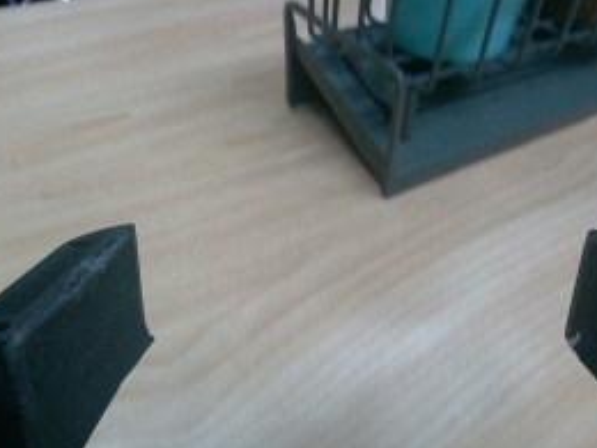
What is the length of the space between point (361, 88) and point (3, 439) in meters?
0.214

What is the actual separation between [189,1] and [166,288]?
299 mm

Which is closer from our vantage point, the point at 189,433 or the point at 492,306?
the point at 189,433

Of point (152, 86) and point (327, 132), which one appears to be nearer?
point (327, 132)

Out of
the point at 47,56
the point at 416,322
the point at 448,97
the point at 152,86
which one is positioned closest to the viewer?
the point at 416,322

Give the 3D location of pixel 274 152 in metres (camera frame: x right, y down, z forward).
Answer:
(-0.012, -0.036, 0.256)

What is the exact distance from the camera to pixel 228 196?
23.1 cm

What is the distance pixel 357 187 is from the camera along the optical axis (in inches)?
9.32

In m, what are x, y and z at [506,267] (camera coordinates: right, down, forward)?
(0.085, 0.018, 0.201)

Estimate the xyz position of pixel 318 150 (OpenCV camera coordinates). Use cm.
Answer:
(1.0, -3.8, 25.8)

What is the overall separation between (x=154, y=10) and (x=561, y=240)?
335 millimetres

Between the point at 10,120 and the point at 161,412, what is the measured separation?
7.94 inches

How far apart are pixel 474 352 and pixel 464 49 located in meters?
0.134

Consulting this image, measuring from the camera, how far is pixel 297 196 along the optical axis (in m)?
0.231

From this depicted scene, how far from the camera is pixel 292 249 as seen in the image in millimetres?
207

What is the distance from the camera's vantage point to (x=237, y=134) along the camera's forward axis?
0.877 ft

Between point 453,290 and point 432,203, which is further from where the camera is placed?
point 432,203

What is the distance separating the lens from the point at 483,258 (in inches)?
8.03

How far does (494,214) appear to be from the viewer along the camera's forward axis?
0.734ft

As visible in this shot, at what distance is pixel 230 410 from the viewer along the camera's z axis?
0.509 feet

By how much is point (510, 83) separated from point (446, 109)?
4.9 cm

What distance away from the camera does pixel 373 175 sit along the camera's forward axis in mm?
244

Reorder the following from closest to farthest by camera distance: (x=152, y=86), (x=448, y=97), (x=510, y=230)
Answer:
(x=510, y=230)
(x=448, y=97)
(x=152, y=86)
